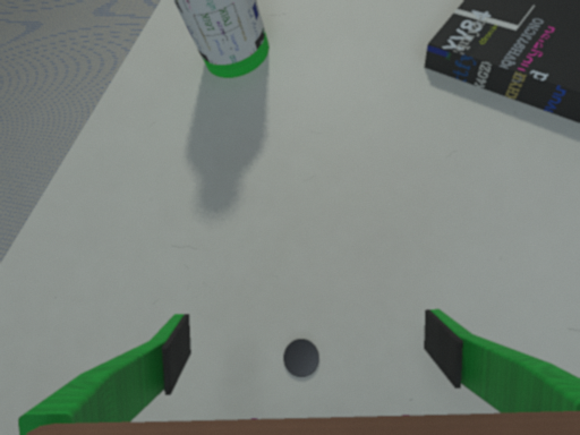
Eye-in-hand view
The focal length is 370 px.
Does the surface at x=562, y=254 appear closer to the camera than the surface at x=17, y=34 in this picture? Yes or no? Yes
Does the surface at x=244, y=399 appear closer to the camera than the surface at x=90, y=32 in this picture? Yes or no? Yes
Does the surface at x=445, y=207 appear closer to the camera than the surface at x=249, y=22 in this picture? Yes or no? Yes
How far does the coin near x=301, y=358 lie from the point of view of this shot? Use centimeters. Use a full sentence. The estimated depth of the coin near x=301, y=358 from the camera is 20.9 cm.
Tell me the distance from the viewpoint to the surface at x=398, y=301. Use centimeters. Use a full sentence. The z-distance from the camera to the surface at x=398, y=301 is 21.4 cm.
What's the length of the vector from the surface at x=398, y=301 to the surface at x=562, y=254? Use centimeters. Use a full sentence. As the crow flies, the surface at x=398, y=301 to the surface at x=562, y=254 is 9.5 cm.
